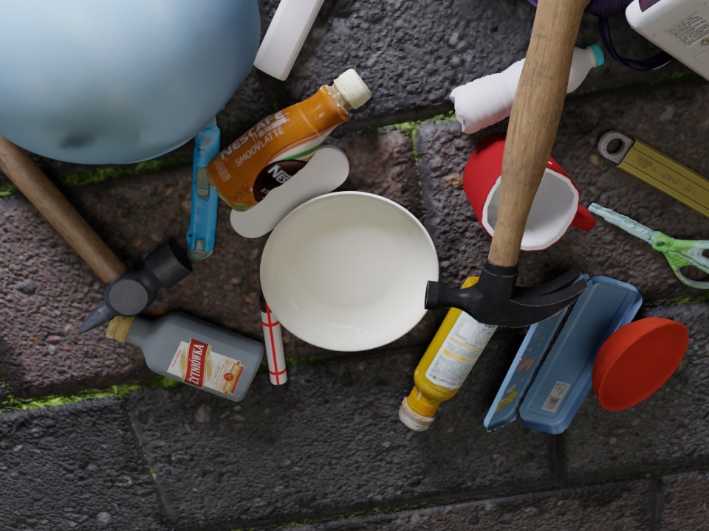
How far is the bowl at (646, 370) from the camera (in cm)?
73.9
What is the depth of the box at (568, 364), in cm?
75.5
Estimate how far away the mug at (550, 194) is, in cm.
63.6
